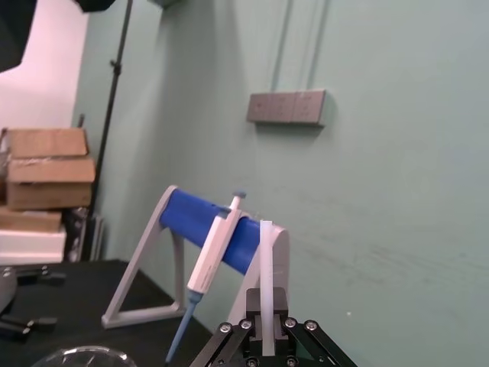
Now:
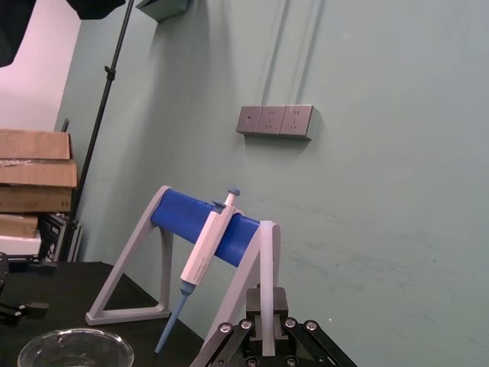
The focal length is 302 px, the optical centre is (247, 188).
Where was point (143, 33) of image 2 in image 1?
[148, 21]
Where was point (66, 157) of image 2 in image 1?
[83, 152]
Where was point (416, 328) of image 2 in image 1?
[441, 324]
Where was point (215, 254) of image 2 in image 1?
[223, 260]
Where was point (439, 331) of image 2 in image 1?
[466, 328]
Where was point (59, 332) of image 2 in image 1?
[63, 352]
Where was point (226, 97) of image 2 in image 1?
[235, 84]
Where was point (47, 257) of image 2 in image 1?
[73, 250]
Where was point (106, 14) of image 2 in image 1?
[109, 4]
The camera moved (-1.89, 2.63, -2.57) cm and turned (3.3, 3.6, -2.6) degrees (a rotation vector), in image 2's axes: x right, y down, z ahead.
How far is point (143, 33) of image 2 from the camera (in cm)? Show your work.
In image 1: (148, 21)
Lens distortion: small
Corrected for the turn = (148, 21) rotated by (-3.3, -3.6, 2.6) degrees = (137, 35)
Shift in x = 137 − 143 = -6 px, too small to triangulate
Depth by eye ≈ 162.2 cm
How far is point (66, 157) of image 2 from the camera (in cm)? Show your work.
In image 1: (83, 152)
Lens distortion: small
Corrected for the turn = (83, 152) rotated by (-3.3, -3.6, 2.6) degrees = (60, 160)
Shift in x = 60 − 66 = -6 px, too small to triangulate
Depth by eye ≈ 169.2 cm
